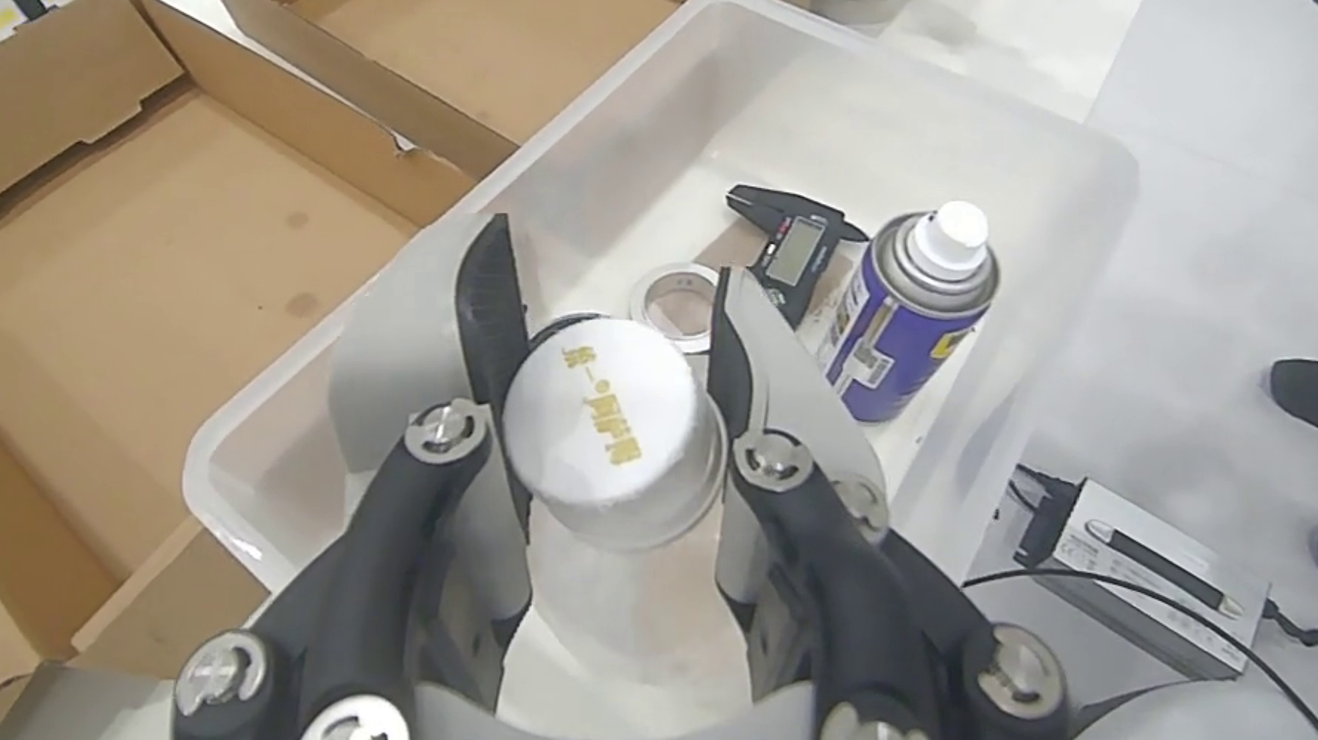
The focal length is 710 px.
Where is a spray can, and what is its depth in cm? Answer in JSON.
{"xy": [920, 289], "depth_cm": 22.8}
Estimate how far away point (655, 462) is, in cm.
10.8
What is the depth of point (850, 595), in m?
0.075
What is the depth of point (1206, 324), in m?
1.109
